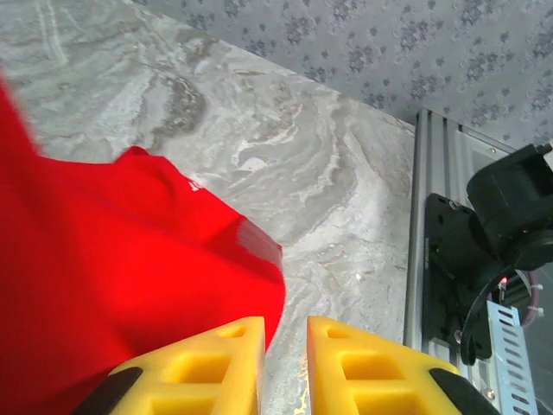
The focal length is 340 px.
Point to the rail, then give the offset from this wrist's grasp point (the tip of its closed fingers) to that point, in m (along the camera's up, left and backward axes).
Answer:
(418, 225), offset (0.014, -0.164, -0.313)

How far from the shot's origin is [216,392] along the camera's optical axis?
0.06m

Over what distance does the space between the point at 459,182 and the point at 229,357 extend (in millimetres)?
501

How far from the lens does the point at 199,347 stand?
72 millimetres

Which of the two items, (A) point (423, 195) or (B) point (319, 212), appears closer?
(B) point (319, 212)

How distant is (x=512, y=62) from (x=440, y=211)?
0.908ft

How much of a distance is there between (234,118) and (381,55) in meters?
0.29

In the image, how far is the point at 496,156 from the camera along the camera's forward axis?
55.8 centimetres

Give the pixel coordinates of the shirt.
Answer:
(112,277)

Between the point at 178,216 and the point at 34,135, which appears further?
the point at 34,135

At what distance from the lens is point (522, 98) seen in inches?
21.01

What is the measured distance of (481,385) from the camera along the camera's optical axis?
0.31 metres

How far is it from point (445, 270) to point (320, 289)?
5.76 inches

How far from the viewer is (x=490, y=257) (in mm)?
319

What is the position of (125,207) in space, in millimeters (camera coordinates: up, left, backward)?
(1, 124, -270)

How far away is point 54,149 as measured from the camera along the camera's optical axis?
1.090 ft

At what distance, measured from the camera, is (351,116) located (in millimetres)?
512

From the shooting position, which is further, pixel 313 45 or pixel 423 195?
pixel 313 45

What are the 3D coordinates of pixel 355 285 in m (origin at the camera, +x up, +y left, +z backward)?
(-0.077, -0.075, -0.338)
